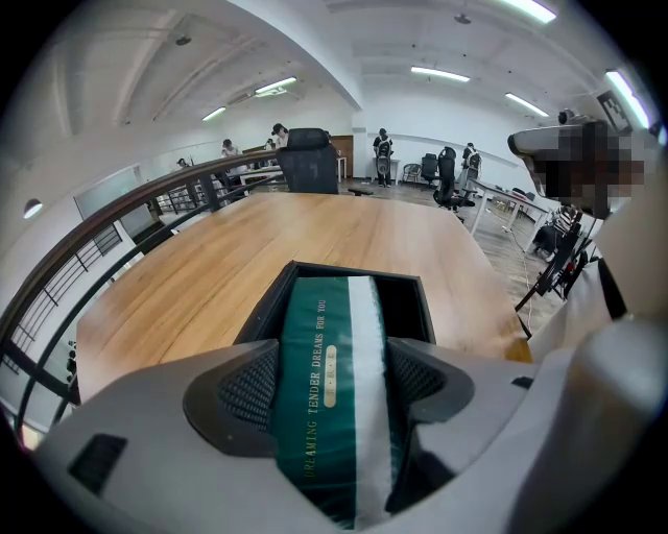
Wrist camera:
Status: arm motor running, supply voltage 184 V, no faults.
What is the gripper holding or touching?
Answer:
The gripper has a green and white packet between its jaws.
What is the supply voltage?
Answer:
The supply voltage is 184 V.
which one closer to camera, the container at pixel [406, 301] or the packet at pixel [326, 312]? Format: JSON
Answer:
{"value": "packet"}
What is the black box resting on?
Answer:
The black box is on the wooden table.
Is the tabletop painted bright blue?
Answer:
No, the tabletop has a light wood look.
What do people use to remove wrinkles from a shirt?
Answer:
A clothes iron
